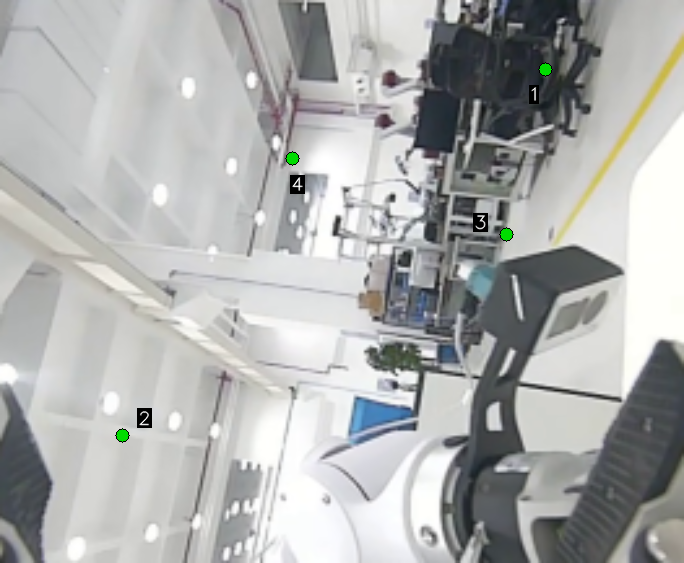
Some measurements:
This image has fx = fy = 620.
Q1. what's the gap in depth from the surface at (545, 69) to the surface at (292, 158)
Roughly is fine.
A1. 7 ft

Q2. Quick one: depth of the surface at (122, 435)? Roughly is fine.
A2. 17 ft

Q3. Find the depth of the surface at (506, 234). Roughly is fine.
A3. 20 ft

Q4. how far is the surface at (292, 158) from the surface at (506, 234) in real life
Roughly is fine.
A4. 7 ft

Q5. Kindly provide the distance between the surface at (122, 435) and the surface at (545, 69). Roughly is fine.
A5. 14 ft

